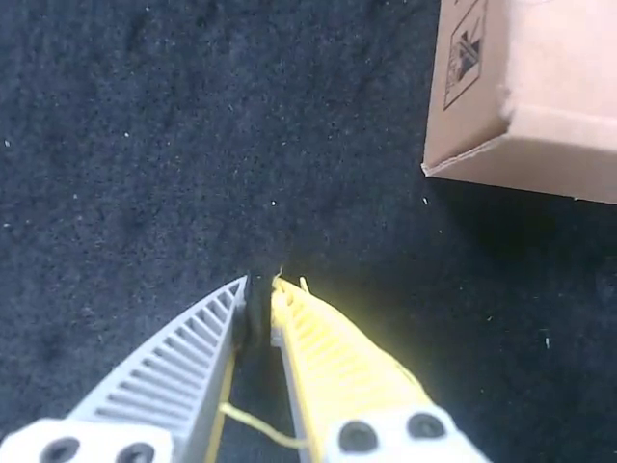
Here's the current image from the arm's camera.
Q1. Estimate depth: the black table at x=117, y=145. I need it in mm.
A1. about 138mm

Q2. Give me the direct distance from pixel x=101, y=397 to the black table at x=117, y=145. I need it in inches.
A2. about 3.2in

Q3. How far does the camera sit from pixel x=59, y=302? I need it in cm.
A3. about 13.4cm

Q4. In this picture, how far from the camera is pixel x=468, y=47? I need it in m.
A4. about 0.110m

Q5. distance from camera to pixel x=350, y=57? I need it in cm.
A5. about 14.2cm

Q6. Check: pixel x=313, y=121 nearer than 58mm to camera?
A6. nope

